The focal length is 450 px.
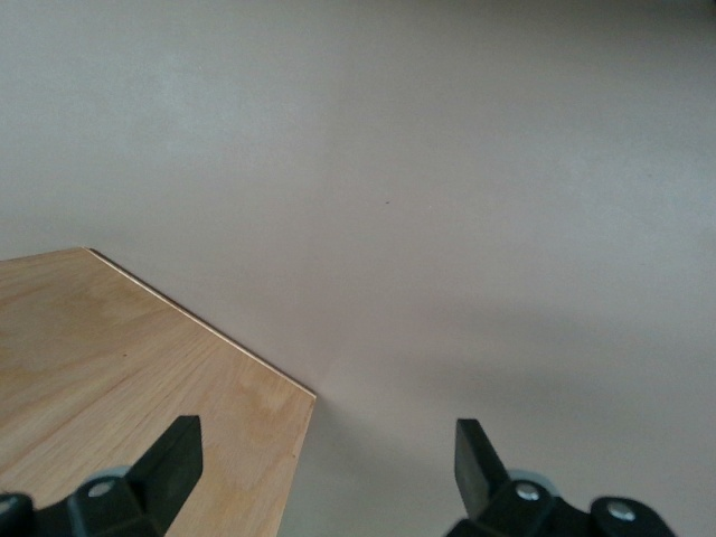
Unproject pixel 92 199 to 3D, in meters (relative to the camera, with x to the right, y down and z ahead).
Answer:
(-0.362, -0.087, 0.593)

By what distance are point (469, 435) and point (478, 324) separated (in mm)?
472

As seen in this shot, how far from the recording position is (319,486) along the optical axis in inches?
26.71

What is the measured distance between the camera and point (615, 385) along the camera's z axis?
58.2 centimetres

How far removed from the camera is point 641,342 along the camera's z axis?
564mm

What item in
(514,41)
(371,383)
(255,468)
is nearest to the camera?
(255,468)

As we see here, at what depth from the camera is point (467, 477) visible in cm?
12.1

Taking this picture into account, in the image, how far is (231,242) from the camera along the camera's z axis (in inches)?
23.14

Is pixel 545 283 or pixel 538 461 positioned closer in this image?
pixel 545 283

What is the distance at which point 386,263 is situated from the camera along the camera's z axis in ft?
1.877

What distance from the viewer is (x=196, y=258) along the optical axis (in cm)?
59.9

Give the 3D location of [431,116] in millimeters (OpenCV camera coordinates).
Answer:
(79, -176, 527)

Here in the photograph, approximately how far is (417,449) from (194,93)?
0.562 m

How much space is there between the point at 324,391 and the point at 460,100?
0.423 metres

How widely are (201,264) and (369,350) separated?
25.5 cm

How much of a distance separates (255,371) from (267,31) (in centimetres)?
42.3

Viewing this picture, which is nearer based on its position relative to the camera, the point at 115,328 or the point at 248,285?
the point at 115,328

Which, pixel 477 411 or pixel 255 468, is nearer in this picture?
pixel 255 468

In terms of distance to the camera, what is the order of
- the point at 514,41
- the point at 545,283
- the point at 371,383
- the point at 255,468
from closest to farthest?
the point at 255,468
the point at 514,41
the point at 545,283
the point at 371,383

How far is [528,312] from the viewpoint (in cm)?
56.8

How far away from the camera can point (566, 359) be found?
57.9cm

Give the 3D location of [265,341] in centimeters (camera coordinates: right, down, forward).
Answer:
(-13.9, 10.7, 62.0)
